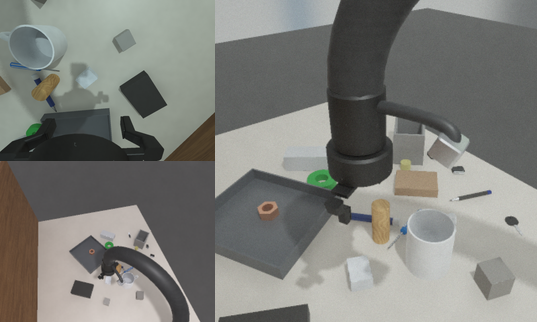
From the camera's viewpoint, the farther of the marker at <49, 98> and the block at <125, 39> is the marker.
Looking at the spot at <8, 129> and the screwdriver at <20, 66>, what sits nearer the lens is the screwdriver at <20, 66>.
The depth of the mug at <36, 44> is 297 mm.
Looking through the camera, the box at <143, 94> is about 343 mm away.
